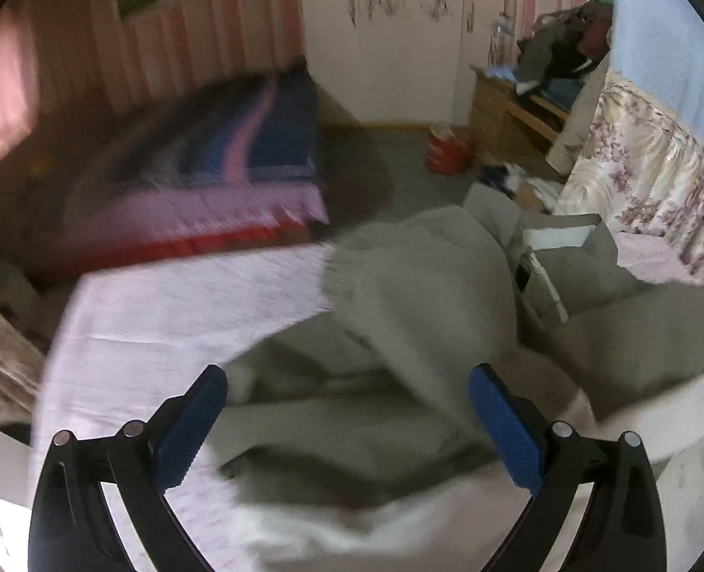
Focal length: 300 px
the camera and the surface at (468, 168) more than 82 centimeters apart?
Yep
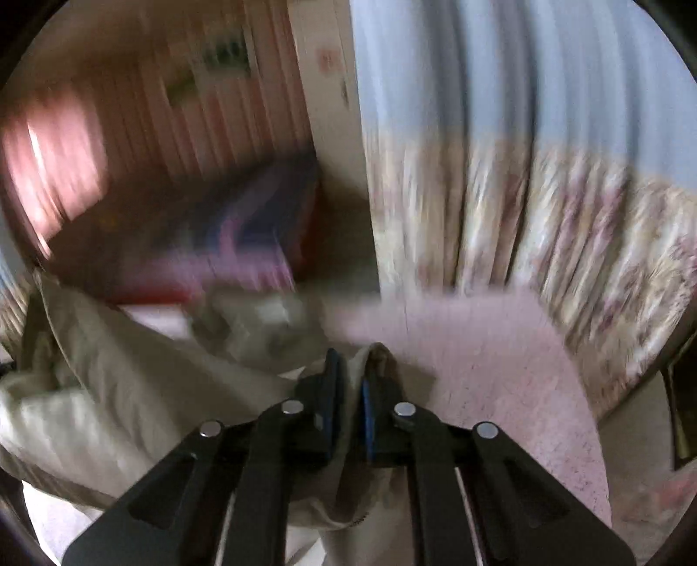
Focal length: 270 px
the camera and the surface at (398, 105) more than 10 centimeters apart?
Yep
